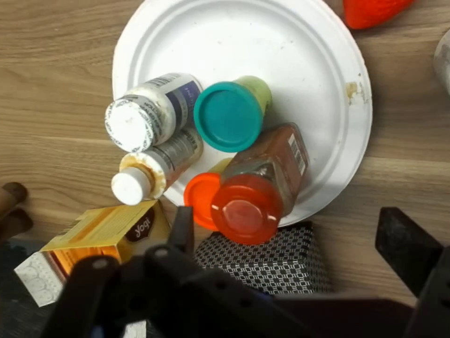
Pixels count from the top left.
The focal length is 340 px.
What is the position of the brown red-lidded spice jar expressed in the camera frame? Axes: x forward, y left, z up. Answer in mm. 230, -40, 7
